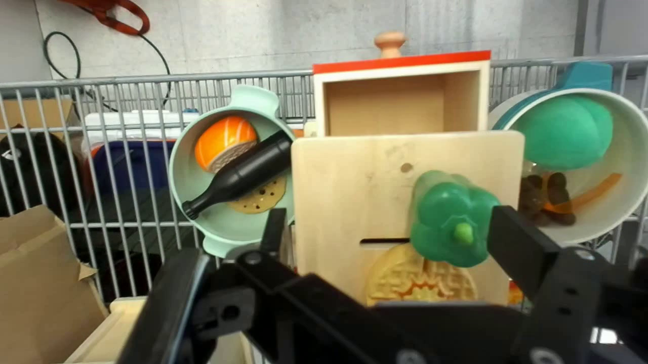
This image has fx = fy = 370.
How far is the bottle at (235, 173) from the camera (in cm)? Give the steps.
Real size ≈ 3.1 cm
Opposite edges: (229, 162), (248, 193)
Apparent size = √((248 - 229)² + (193 - 162)²) = 36 px
Depth = focal length · real size / apparent size = 370 · 3.1 / 36 = 31.9 cm
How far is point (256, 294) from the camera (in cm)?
10.5
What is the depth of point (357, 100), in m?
0.329
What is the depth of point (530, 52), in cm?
98.5
